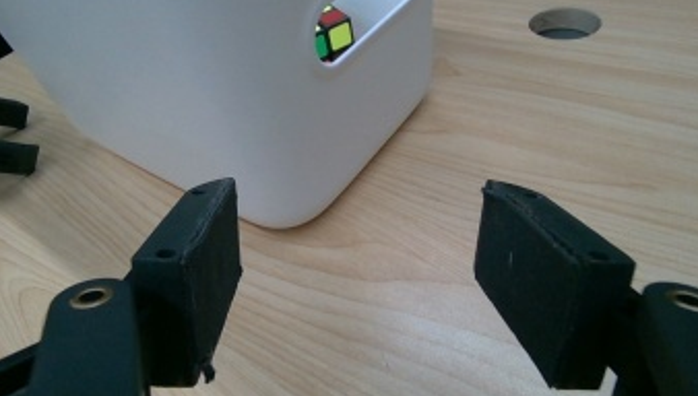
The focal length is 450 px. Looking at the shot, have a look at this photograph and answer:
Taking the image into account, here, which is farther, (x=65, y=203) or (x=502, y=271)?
(x=65, y=203)

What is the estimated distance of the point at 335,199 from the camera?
0.265 metres

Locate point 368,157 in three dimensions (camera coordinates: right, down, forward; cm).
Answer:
(1.1, -2.3, 26.2)

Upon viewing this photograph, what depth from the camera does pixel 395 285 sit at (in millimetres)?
219

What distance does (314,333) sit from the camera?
0.208m

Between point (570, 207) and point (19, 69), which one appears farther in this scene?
point (19, 69)

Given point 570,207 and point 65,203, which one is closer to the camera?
point 570,207

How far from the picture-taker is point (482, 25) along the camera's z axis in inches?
14.65

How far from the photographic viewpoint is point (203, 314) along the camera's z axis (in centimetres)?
7.5

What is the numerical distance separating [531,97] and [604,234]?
0.371 feet

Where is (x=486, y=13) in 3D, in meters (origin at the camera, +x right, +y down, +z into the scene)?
(0.115, -0.156, 0.385)

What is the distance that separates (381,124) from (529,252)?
181mm

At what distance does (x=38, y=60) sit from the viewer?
10.34 inches

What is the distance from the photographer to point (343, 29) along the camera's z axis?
11.28 inches

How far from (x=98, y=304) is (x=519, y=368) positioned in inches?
6.68

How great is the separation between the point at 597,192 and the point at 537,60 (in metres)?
0.129

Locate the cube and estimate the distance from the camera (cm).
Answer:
[333, 34], 28.4 cm

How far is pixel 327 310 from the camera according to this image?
216mm
